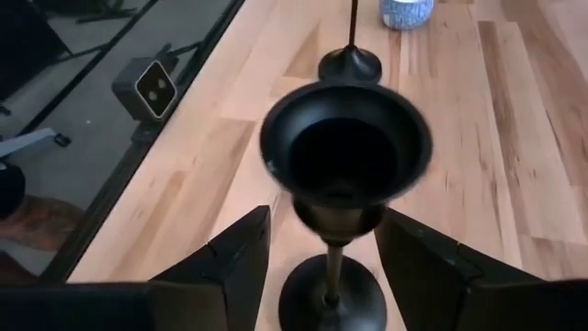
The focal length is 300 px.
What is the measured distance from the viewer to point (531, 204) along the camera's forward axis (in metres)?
0.22

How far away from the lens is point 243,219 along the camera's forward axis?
0.302ft

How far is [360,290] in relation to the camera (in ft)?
0.63

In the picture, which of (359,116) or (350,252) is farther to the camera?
(350,252)

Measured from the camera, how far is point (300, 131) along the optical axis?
0.09 metres

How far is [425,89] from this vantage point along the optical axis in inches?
11.96

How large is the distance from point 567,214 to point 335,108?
0.24m

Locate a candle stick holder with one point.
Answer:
(342, 161)

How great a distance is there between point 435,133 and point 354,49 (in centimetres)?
11.9

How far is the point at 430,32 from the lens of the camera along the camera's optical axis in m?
0.36

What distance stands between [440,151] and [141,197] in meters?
0.27

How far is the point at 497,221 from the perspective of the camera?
0.22 m

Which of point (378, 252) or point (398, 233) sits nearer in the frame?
point (398, 233)

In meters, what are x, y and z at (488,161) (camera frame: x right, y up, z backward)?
(0.159, 0.004, -0.250)

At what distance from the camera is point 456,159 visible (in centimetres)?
25.3

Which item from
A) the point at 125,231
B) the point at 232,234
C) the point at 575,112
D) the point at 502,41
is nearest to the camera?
the point at 232,234

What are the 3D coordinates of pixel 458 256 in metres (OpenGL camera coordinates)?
(0.036, -0.021, -0.067)

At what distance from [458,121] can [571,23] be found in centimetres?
22.0
